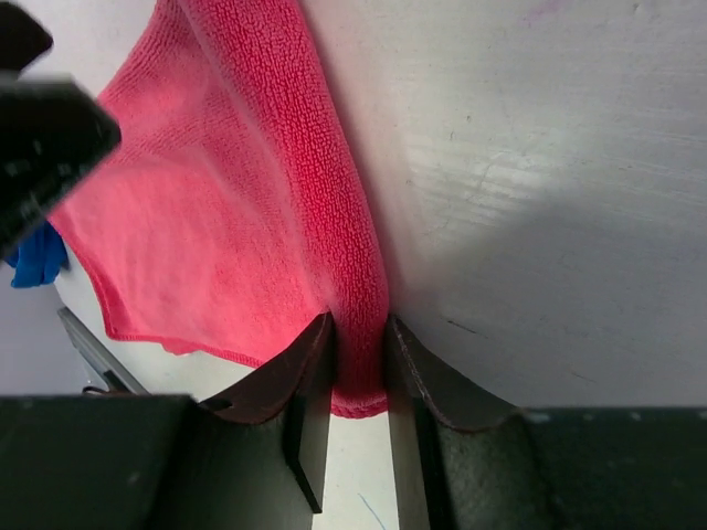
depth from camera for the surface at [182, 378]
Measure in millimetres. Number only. 370
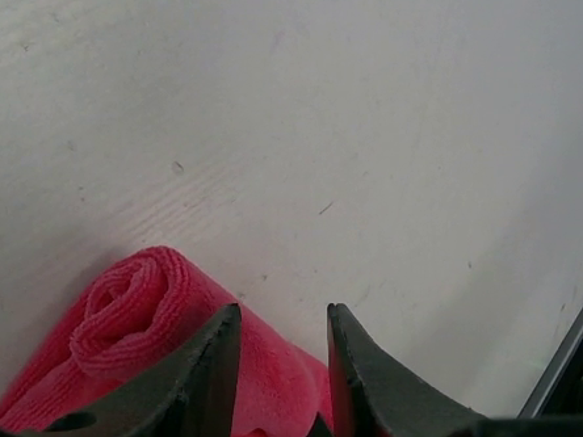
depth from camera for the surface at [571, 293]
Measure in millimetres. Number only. 462
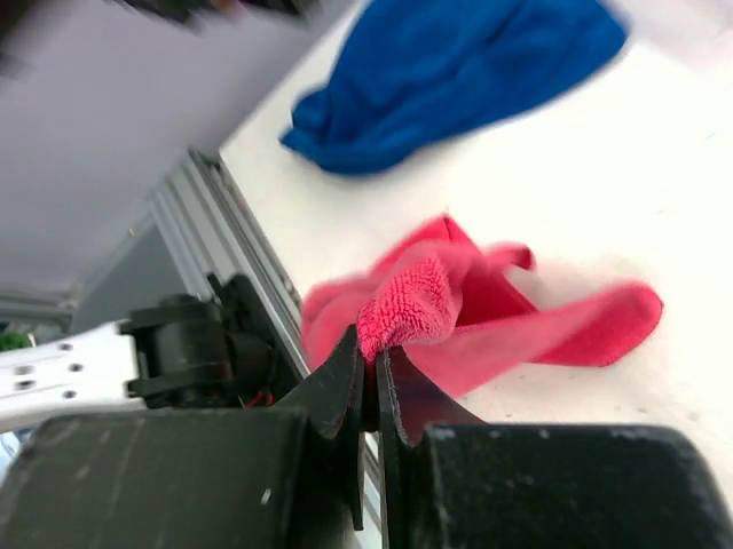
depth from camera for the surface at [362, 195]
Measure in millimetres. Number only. 450
